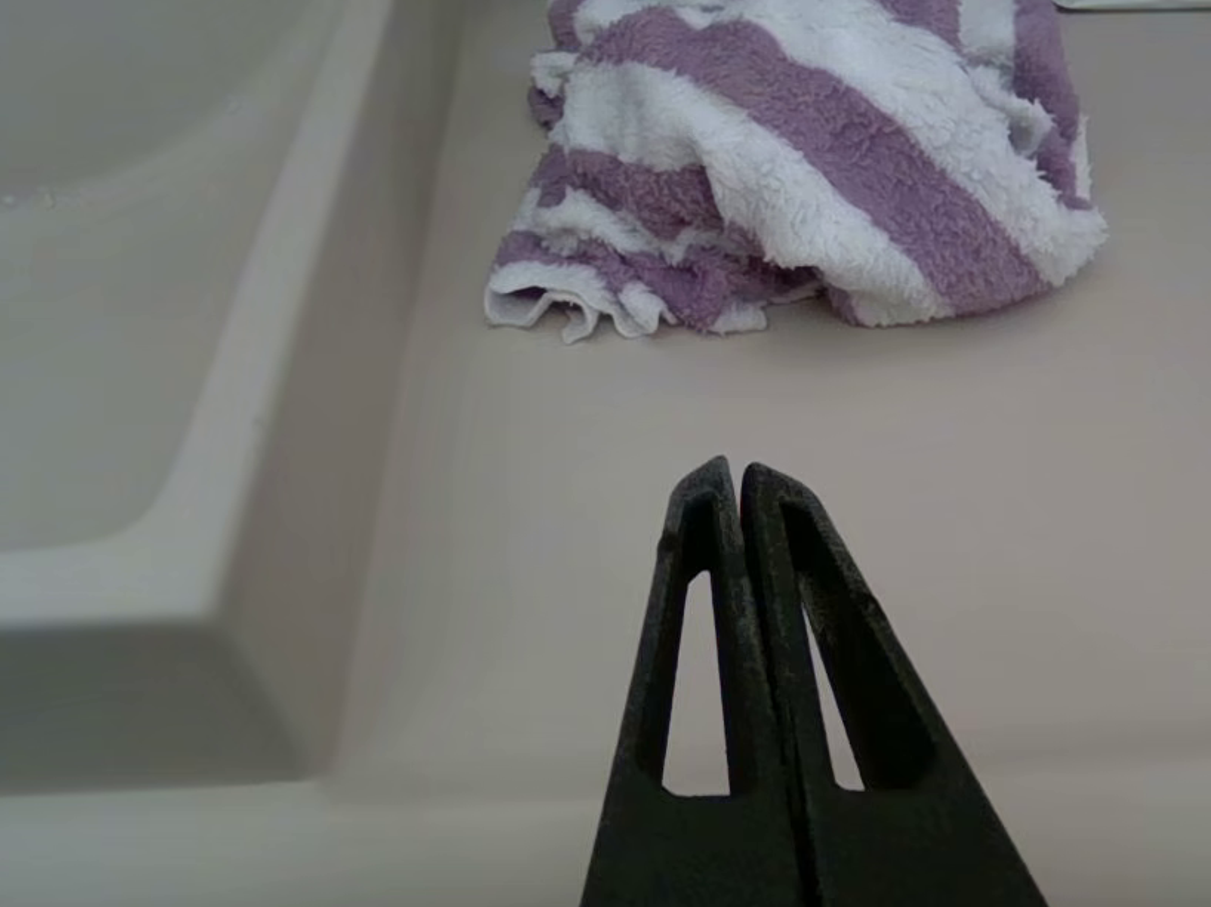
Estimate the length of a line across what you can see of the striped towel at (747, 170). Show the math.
True size ≈ 16.9 cm
Opposite edges: (536, 170), (1087, 170)
Size in the image = 1087 − 536 = 551 px
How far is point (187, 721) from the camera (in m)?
0.175
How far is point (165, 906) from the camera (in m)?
0.177
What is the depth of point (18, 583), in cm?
15.8
